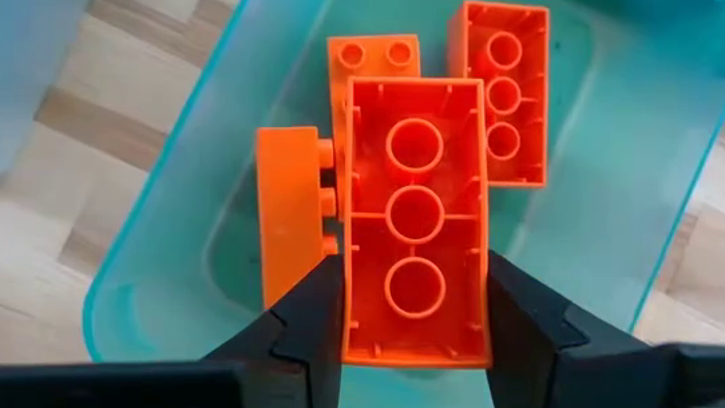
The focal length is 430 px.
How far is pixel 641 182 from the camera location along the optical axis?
0.184 meters

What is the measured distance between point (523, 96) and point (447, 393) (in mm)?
123

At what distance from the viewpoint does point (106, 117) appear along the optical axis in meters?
0.161

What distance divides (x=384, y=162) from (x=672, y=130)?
0.152m

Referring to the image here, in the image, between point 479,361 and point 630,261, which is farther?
point 630,261

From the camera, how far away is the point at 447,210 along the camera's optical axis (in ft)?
0.327

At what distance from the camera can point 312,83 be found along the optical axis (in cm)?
16.7

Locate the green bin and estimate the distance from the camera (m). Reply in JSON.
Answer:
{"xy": [183, 210], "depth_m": 0.163}

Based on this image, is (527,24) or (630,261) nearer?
(527,24)

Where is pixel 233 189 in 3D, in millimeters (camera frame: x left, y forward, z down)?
(49, 165, -6)

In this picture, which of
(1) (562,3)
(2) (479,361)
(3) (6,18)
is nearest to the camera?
(2) (479,361)

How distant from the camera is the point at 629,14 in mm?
172

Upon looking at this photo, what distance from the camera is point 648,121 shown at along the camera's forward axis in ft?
0.592

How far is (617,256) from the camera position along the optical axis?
18.6 centimetres

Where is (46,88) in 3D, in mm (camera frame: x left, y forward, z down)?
(115, 156, -42)

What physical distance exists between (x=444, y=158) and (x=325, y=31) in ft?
0.301

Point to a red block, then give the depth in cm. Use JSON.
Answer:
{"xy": [416, 217], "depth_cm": 9.8}

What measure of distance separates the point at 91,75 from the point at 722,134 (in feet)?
0.860

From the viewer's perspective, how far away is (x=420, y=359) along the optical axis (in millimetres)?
88
